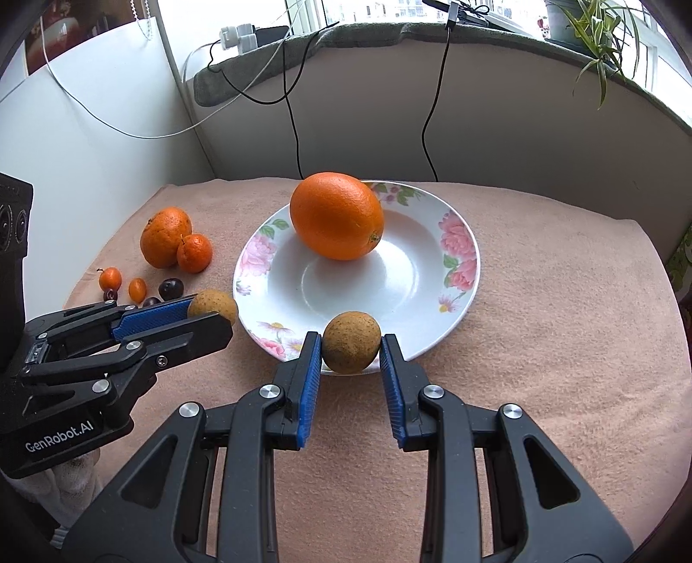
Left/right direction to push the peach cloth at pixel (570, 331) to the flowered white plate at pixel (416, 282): left.
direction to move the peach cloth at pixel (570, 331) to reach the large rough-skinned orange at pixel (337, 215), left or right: left
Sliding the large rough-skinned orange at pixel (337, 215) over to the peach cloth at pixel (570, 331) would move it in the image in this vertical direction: down.
